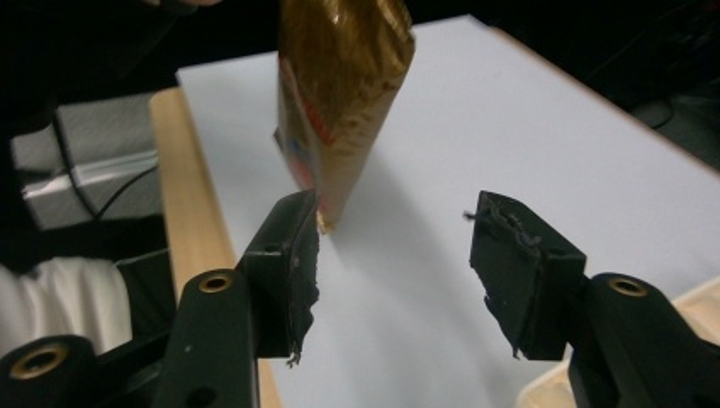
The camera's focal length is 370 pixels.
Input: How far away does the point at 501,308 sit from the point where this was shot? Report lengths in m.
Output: Approximately 0.089 m.
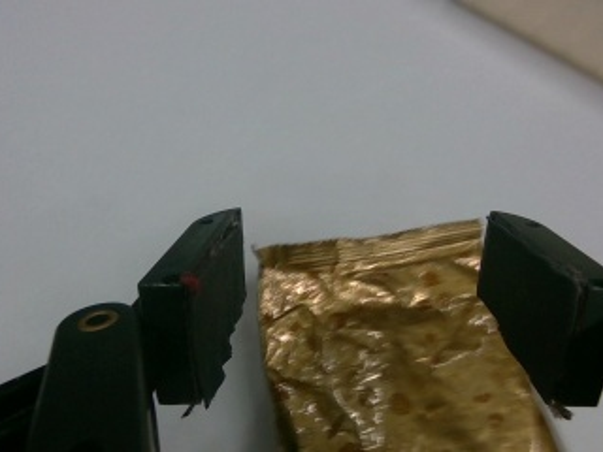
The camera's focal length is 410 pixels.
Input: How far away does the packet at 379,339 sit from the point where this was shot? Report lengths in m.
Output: Approximately 0.121 m.
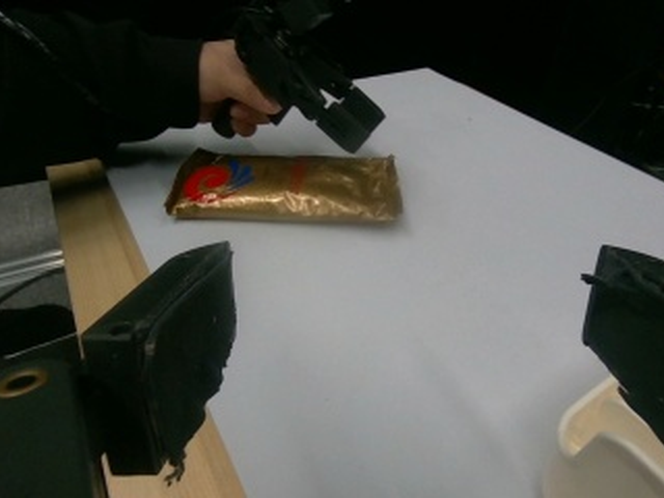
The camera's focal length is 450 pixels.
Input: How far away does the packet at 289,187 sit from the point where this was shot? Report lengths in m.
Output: Approximately 0.389 m.
